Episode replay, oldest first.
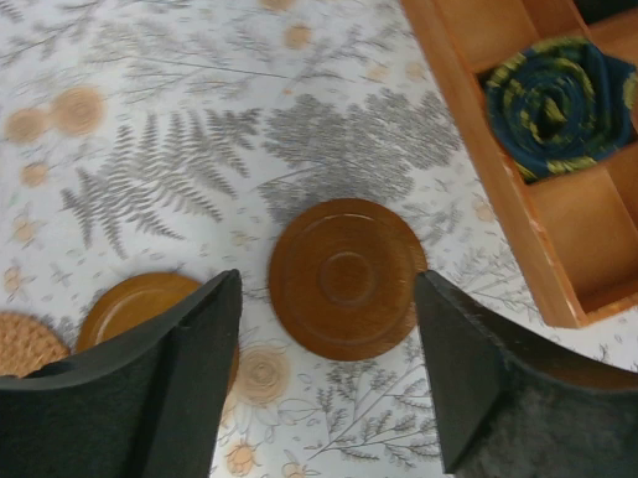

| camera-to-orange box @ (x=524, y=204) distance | 293 mm |
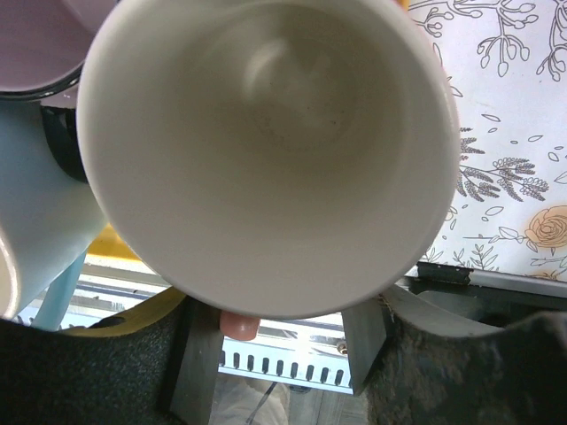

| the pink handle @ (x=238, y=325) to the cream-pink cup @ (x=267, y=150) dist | 64 mm |
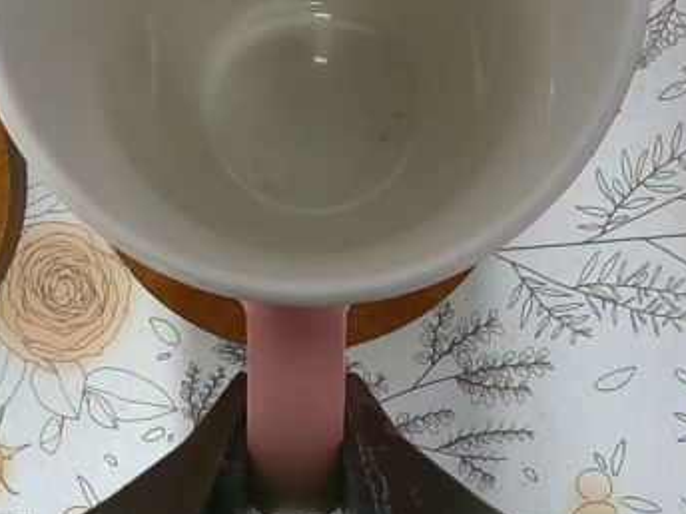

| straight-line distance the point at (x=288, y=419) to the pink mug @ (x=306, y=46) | 81 mm |
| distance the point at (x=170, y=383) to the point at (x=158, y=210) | 107 mm |
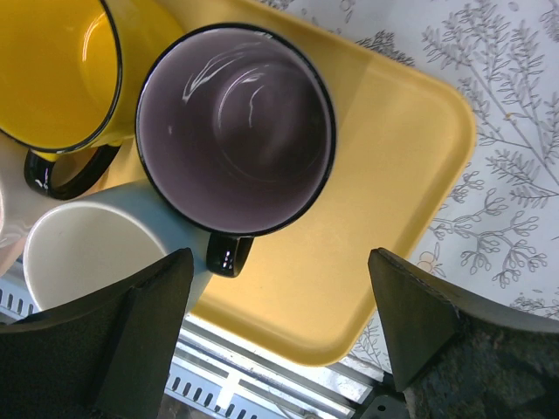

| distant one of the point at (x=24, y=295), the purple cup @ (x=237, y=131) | the point at (x=24, y=295) |
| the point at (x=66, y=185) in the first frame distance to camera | 355 mm |
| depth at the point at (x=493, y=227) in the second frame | 187 mm |
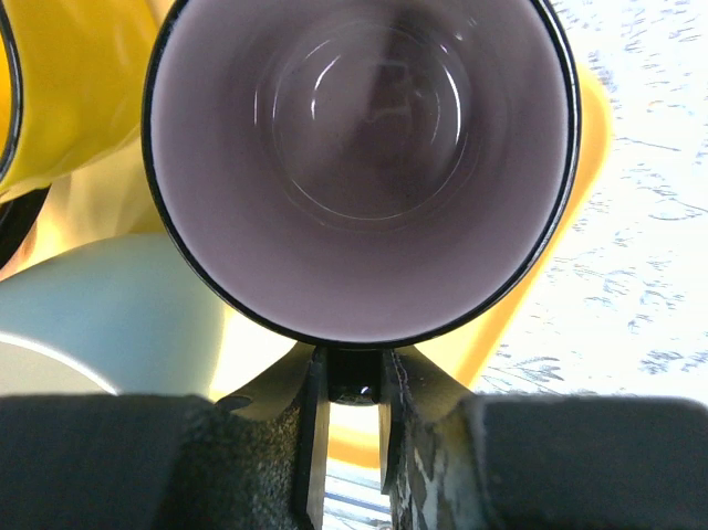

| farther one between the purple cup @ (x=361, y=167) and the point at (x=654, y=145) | the point at (x=654, y=145) |
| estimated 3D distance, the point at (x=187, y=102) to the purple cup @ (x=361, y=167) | 74 mm |
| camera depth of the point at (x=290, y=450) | 62 mm |
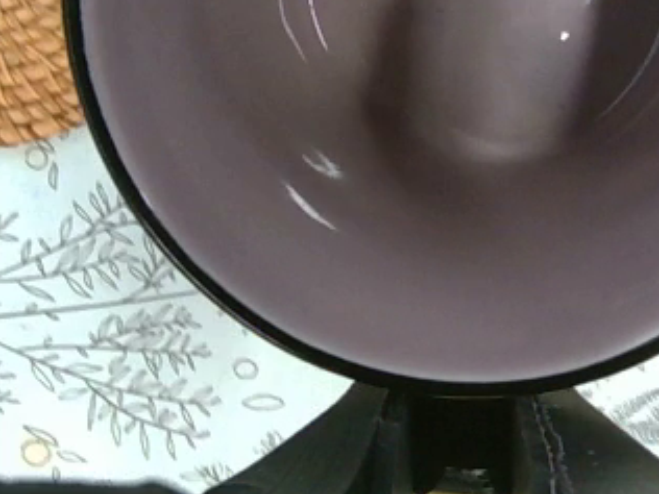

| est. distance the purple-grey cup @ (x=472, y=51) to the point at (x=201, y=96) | 50 mm |
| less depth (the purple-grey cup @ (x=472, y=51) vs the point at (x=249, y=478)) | the point at (x=249, y=478) |
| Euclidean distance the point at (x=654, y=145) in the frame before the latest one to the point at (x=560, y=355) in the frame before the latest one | 109 mm |
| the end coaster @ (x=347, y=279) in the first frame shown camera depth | 329 mm |
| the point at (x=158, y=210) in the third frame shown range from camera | 110 mm |
